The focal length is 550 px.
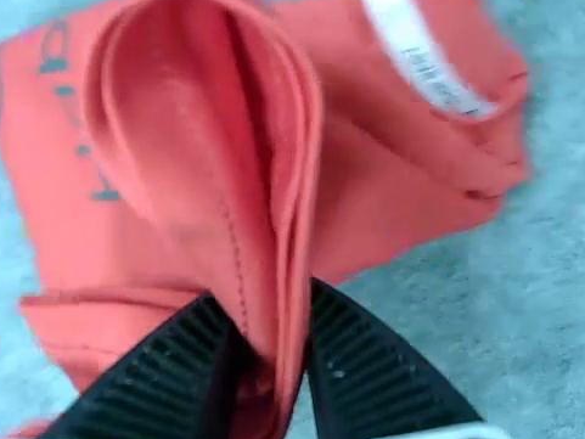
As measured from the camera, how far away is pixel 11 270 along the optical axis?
0.725ft

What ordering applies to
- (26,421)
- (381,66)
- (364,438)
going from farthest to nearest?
1. (26,421)
2. (381,66)
3. (364,438)

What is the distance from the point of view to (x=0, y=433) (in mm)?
239

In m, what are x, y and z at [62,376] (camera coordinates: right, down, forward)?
(-0.094, 0.064, 0.231)

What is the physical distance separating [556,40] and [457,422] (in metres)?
0.167

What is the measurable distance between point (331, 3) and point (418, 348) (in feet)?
0.460

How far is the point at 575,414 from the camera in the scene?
240 millimetres

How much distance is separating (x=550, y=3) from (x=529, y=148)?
0.053 meters

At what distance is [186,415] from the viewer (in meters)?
0.088

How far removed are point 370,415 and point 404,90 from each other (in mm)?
126

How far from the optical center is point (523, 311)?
22.7cm

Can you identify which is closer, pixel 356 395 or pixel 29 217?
pixel 356 395

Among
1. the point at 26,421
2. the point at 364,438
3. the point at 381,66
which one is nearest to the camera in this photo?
the point at 364,438

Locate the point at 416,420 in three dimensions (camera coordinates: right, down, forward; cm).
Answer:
(1.8, 3.0, 8.4)

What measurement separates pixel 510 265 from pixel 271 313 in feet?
0.462

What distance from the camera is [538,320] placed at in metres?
0.228

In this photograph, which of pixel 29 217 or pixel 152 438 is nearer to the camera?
pixel 152 438

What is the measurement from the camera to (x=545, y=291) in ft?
0.738

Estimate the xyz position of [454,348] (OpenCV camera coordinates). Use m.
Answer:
(0.067, 0.053, 0.231)

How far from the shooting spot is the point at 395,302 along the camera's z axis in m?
0.225

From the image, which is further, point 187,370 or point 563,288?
point 563,288

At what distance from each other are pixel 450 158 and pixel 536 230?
0.056 meters

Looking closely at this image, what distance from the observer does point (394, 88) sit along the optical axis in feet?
0.606
